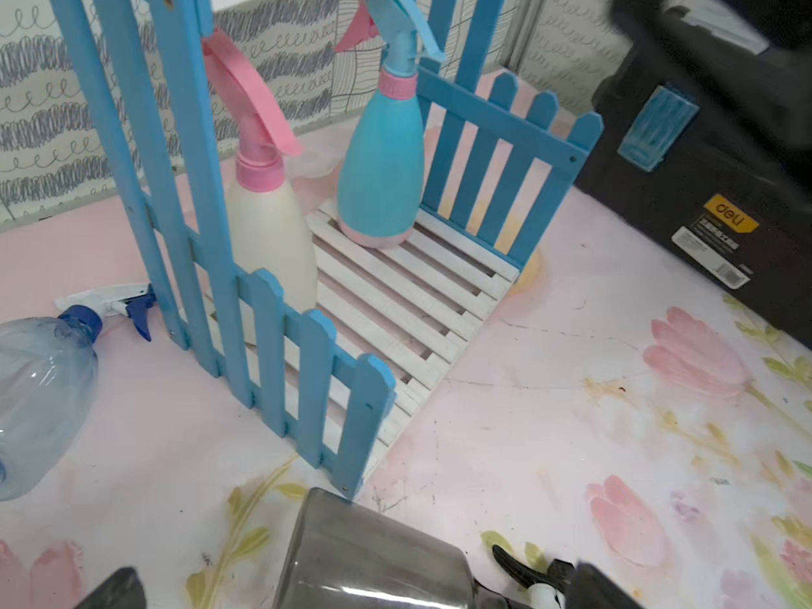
**Were the blue trigger at x=136, y=305 swapped with the light-blue bottle at x=382, y=167, would the blue trigger at x=136, y=305 move toward the right side of the frame?**
yes

**If the column index for the light-blue bottle at x=382, y=167 were accidentally copied from the blue trigger at x=136, y=305, would it be too large or too small, with columns numbered left to right?**
too small

**After a quarter turn clockwise of the image, which of the light-blue bottle at x=382, y=167 or the blue trigger at x=136, y=305 lies closer to the right edge?**
the light-blue bottle

